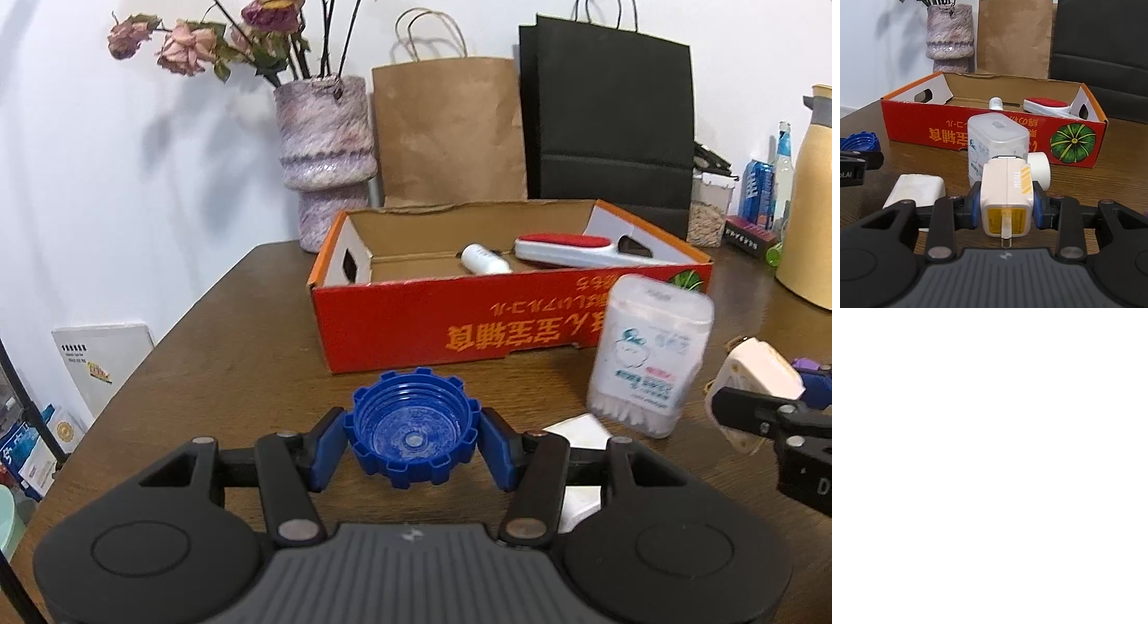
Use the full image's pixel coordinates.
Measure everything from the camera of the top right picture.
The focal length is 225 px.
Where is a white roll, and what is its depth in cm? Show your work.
Location: (1041, 168)
Opposite edges: (1035, 152), (1045, 190)
Apparent size = √((1045 - 1035)² + (190 - 152)²) = 39 px
Actual size ≈ 4.2 cm
Depth = focal length · actual size / apparent size = 225 · 4.2 / 39 = 24.2 cm
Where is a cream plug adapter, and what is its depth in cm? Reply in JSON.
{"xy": [1006, 199], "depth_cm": 11.8}
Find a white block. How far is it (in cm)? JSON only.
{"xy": [915, 188], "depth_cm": 19.7}
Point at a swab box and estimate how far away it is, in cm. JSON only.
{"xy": [995, 145], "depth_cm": 18.3}
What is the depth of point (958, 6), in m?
0.48
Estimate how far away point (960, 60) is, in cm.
56.7
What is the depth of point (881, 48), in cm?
72.1
